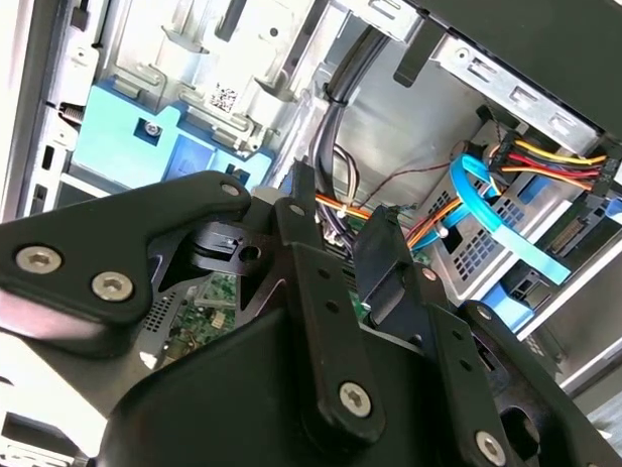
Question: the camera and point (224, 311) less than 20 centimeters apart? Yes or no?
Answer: No.

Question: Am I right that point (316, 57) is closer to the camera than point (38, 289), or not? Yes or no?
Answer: No.

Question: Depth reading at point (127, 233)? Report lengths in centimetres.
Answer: Its depth is about 7.8 centimeters.

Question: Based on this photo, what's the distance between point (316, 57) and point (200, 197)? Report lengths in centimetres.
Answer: Around 9.6 centimeters.

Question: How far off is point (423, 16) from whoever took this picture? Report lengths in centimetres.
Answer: About 15.2 centimeters.

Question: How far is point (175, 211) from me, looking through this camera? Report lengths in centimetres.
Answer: Looks like 9.1 centimeters.

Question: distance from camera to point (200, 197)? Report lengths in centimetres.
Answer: Its depth is about 10.2 centimeters.

